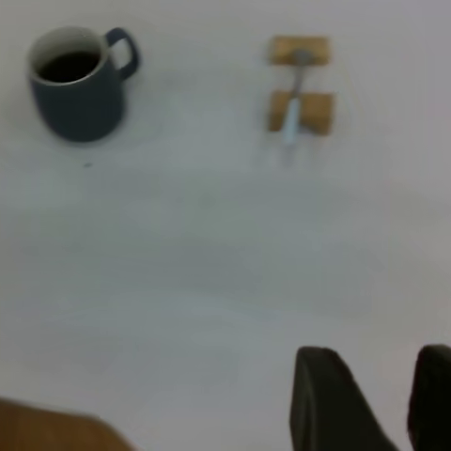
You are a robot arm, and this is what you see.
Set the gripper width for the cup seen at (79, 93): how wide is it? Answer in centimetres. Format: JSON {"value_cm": 9.3}
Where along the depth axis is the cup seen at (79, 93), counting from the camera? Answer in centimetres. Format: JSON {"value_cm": 53.8}
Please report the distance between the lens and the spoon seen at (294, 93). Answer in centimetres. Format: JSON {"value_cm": 57.2}
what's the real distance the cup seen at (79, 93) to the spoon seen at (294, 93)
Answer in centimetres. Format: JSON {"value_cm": 21.3}
